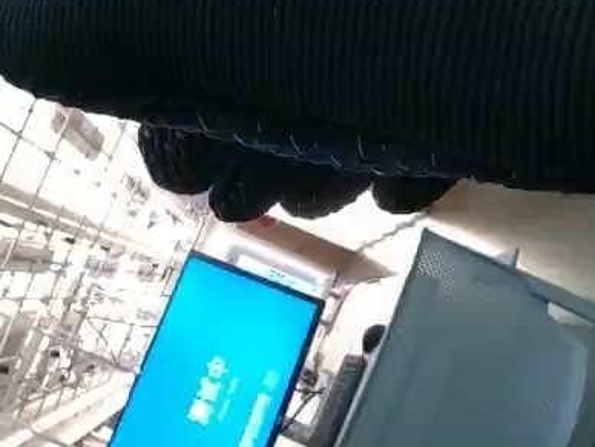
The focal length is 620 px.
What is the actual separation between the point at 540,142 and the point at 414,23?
0.052 ft

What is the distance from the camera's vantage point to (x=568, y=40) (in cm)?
5.5

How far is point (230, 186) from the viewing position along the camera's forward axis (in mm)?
103

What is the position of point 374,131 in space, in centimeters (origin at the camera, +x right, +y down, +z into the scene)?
(0.8, -0.9, 6.5)

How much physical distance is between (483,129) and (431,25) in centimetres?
1.1

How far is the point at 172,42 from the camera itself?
0.216 ft

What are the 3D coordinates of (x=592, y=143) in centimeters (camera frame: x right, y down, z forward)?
(2.6, -0.7, 5.7)

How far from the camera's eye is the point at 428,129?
6.2 centimetres

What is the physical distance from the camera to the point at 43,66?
0.239 feet

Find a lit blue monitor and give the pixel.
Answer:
(216, 400)

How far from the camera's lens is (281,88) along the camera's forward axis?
0.212 ft

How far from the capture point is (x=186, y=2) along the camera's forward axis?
0.064 meters

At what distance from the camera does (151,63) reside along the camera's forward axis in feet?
0.223

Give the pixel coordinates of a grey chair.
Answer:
(476, 400)
